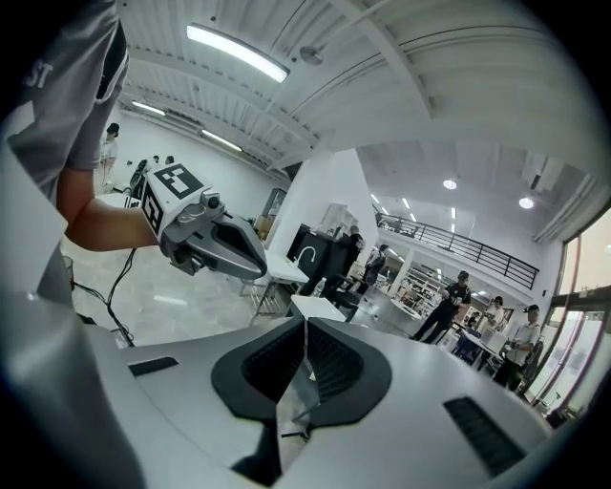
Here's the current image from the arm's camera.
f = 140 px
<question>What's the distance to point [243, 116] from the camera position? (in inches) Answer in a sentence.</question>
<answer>Measured from the camera, point [243, 116] is 86.3 inches away.</answer>
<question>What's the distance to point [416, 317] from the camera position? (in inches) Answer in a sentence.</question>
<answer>Measured from the camera, point [416, 317] is 57.3 inches away.</answer>
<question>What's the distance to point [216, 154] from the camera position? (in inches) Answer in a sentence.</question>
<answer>Measured from the camera, point [216, 154] is 145.2 inches away.</answer>
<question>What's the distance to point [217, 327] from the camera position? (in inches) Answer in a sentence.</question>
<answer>Measured from the camera, point [217, 327] is 49.6 inches away.</answer>
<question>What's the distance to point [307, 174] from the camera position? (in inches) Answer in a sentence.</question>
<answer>Measured from the camera, point [307, 174] is 82.4 inches away.</answer>
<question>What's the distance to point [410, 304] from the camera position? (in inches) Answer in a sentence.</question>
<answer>Measured from the camera, point [410, 304] is 189.4 inches away.</answer>
